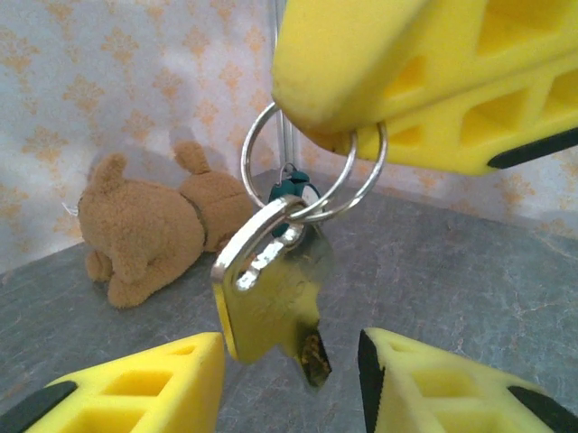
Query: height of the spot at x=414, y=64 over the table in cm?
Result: 26.0
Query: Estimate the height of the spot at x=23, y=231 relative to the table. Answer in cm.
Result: 4.7
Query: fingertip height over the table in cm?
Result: 19.1
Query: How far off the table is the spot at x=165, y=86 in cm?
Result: 21.5
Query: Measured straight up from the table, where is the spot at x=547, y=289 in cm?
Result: 0.0
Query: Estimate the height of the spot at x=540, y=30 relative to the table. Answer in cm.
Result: 26.3
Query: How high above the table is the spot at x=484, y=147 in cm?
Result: 24.6
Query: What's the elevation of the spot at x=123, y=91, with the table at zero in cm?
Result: 21.7
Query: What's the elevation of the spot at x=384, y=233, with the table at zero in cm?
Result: 0.0
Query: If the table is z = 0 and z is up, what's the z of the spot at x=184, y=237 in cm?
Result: 6.0
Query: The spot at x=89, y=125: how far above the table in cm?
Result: 17.5
